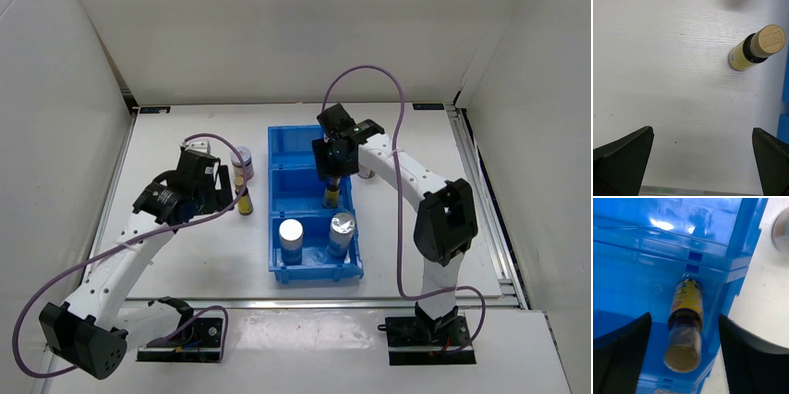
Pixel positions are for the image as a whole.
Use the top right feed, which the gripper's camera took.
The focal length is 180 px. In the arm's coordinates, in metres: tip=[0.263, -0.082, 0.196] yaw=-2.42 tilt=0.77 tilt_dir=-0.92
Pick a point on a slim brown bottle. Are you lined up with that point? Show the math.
Slim brown bottle: pixel (757, 48)
Where the gripper would land, going straight down: (698, 108)
Gap right in the picture ≈ 0.059 m
Gap up in the picture ≈ 0.077 m
Picture right, in the arm's axes = (cos(yaw), sin(yaw)) = (cos(-2.42), sin(-2.42)) = (-0.751, -0.661)
Picture up, in the arm's axes = (-sin(yaw), cos(yaw)) = (0.661, -0.751)
Move = gap right × picture right + gap up × picture up = 0.059 × (-0.751, -0.661) + 0.077 × (0.661, -0.751) = (0.007, -0.097) m
Goal = tip + move = (0.263, -0.082) + (0.007, -0.097) = (0.270, -0.179) m
Length of the move = √(0.007² + (-0.097)²) = 0.097 m
Lined up (within 0.02 m)? 0.097 ≥ 0.02, so no
